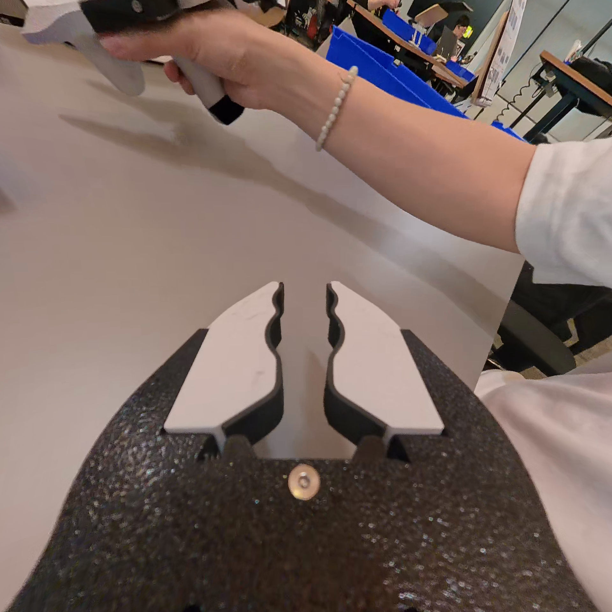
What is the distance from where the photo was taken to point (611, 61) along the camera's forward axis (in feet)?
13.09

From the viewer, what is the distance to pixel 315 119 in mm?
239

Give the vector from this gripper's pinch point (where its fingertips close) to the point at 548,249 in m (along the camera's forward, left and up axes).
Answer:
(0.114, -0.243, 0.046)

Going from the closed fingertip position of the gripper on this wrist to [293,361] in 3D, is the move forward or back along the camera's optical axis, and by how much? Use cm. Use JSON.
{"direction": "forward", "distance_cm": 4.3}

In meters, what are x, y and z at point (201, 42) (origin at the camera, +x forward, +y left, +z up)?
(0.204, 0.083, 0.209)

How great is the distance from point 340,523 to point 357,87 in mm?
294

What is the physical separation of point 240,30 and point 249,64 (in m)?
0.02

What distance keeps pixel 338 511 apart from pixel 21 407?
0.505 feet

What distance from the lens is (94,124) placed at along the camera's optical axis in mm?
237

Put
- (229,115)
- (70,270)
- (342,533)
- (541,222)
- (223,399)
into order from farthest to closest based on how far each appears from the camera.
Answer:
(229,115)
(541,222)
(70,270)
(223,399)
(342,533)

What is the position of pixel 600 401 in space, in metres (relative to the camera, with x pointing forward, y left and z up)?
(0.209, -0.239, -0.078)

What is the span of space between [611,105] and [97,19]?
3.10 metres

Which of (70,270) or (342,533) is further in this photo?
(70,270)

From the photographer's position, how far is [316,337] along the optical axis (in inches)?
8.10

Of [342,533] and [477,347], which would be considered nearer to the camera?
[342,533]

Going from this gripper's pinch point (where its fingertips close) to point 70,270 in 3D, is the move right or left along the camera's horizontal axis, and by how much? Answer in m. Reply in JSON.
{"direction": "left", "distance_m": 0.145}

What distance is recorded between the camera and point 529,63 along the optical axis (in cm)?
457.8

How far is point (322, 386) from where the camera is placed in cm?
18.4

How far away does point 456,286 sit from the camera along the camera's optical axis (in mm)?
341

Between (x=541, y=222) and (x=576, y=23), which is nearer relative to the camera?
(x=541, y=222)

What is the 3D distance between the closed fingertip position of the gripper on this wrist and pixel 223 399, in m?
0.09

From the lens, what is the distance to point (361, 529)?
0.04m

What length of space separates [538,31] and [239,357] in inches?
302.40

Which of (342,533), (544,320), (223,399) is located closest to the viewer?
(342,533)

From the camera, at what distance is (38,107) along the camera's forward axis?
22.0 cm

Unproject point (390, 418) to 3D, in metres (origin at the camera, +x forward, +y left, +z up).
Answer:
(0.064, -0.021, -0.028)

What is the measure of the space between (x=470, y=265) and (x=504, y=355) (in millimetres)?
188
